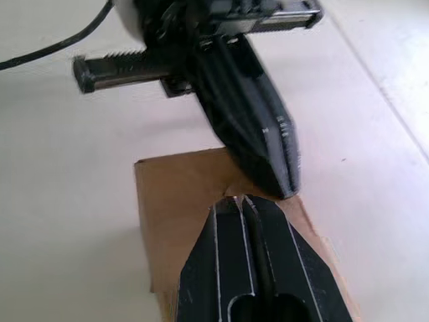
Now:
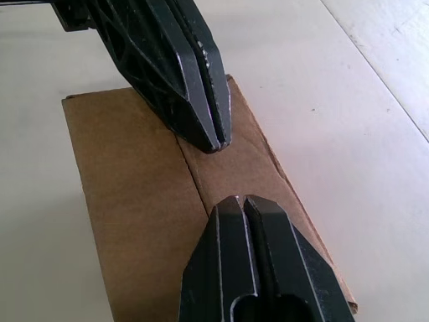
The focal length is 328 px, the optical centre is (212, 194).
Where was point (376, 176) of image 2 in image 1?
[398, 227]
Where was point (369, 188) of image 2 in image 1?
[390, 238]
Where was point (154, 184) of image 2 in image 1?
hidden
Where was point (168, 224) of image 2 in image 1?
hidden
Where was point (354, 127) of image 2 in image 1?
[379, 179]
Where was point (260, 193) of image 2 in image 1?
hidden
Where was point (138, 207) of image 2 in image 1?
hidden
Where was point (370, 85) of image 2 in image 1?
[397, 137]
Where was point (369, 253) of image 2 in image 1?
[388, 302]
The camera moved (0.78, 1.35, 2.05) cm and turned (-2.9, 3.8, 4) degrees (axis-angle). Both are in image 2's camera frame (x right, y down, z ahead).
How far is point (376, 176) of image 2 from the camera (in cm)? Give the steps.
Match in image 1: (398, 227)
Lens distortion: small
Without the rotation = (398, 227) rotated by (2.9, -3.8, -4) degrees = (371, 198)
Parallax in y = 198 - 176 = 22 px
Pixels from centre = 198 - 194 = 4 px
Depth = (focal length * move down - pixels from centre * move ahead) / parallax = (328 * 1.35 - 4 * 2.05) / 22 = (442.8 - 8.2) / 22 = 434.6 / 22 = 19.8 cm
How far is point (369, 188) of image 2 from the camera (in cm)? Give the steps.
Match in image 1: (390, 238)
Lens distortion: small
Without the rotation = (390, 238) rotated by (2.9, -3.8, -4) degrees = (364, 209)
Parallax in y = 209 - 188 = 21 px
Pixels from centre = 209 - 194 = 15 px
Depth = (focal length * move down - pixels from centre * move ahead) / parallax = (328 * 1.35 - 15 * 2.05) / 21 = (442.8 - 30.75) / 21 = 412.05 / 21 = 19.6 cm
